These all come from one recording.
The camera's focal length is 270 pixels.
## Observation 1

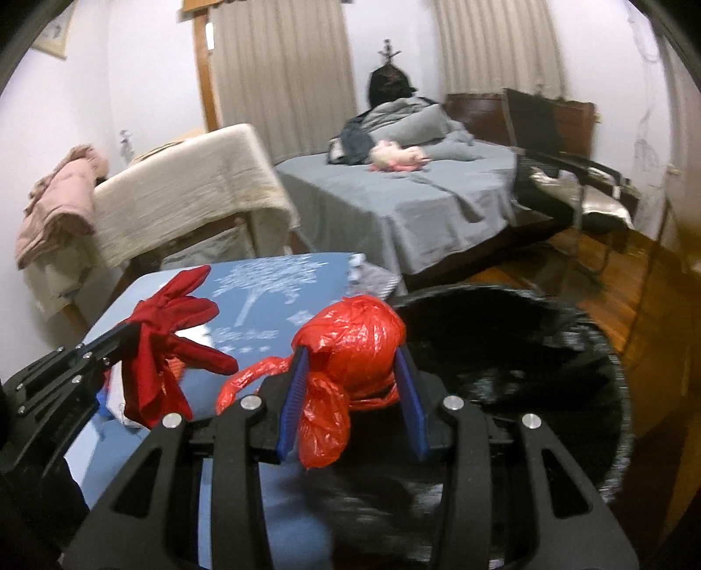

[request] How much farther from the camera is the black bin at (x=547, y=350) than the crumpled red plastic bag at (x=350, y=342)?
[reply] 14.1 cm
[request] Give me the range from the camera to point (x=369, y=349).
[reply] 11.6 cm
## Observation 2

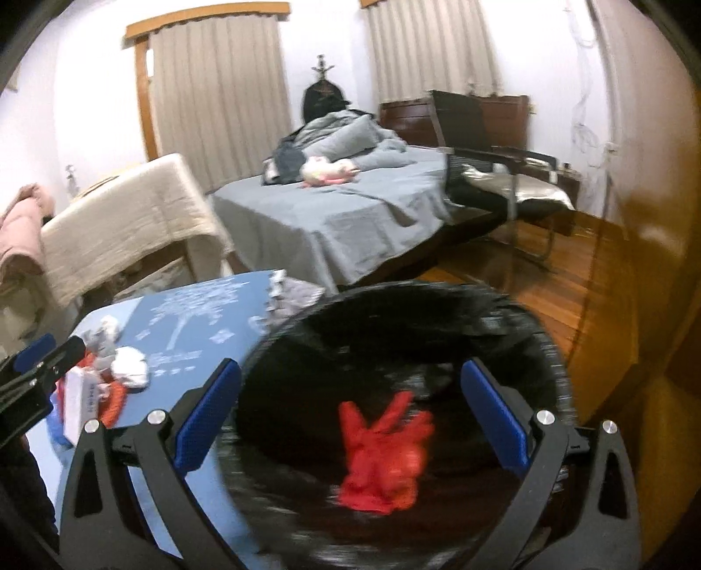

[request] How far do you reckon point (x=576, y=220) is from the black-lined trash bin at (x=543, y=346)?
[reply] 217.4 cm
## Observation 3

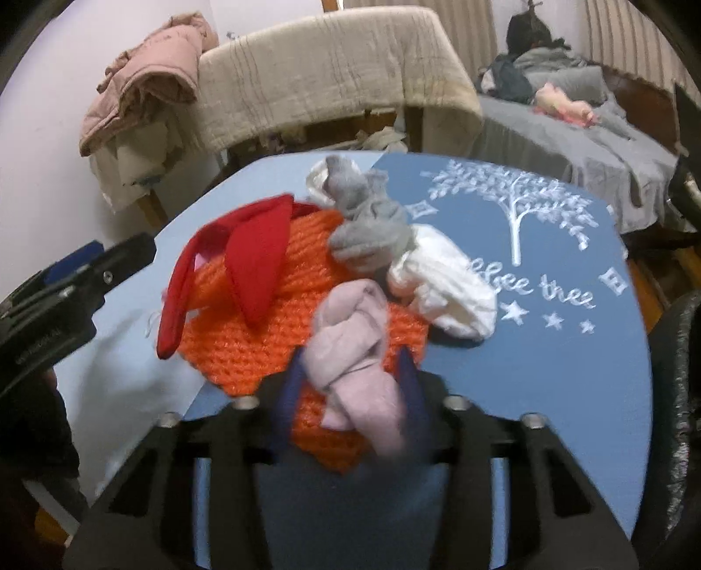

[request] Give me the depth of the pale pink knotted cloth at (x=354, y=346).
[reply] 10.4 cm
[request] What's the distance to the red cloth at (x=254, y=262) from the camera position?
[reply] 13.2 cm
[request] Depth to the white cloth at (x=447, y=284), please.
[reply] 12.5 cm
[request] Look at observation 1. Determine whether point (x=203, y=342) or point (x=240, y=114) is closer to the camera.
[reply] Point (x=203, y=342)
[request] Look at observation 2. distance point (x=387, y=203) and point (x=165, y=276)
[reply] 176.8 cm
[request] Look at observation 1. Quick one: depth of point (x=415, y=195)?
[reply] 90.6 cm
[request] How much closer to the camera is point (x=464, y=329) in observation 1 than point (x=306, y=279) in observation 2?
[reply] 61.4 cm
